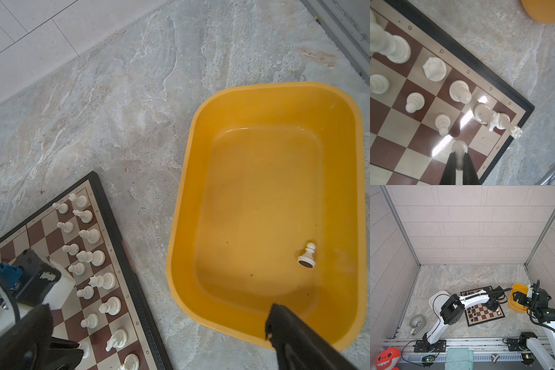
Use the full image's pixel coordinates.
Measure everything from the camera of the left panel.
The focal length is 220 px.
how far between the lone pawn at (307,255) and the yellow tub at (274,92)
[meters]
0.175 meters
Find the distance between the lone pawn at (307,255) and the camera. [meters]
0.241 meters
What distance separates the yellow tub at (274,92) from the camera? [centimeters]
25.3 centimeters
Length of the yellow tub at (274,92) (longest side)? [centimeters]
24.9 centimeters
